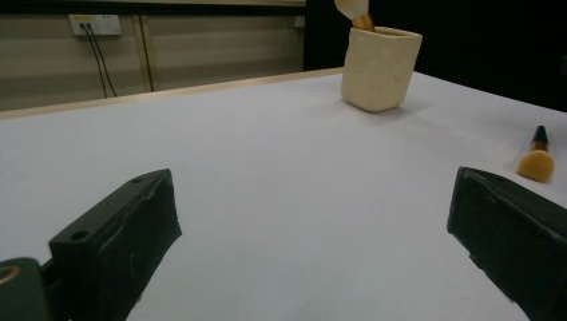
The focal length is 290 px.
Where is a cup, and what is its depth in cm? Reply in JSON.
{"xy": [383, 51], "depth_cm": 38.3}
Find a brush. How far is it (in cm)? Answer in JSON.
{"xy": [536, 165], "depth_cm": 30.2}
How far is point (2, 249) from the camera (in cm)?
18.6
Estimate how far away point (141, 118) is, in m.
0.366
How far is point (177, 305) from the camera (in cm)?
16.2
